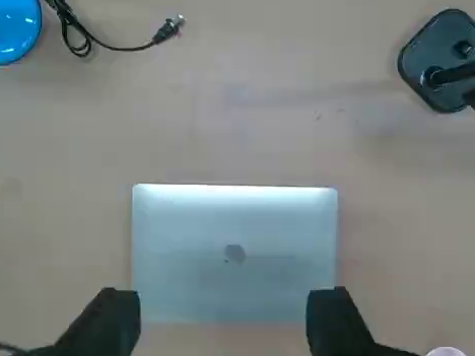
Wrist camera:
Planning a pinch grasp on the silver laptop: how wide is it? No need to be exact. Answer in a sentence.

That'd be about 210 mm.

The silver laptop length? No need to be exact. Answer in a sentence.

My estimate is 304 mm.

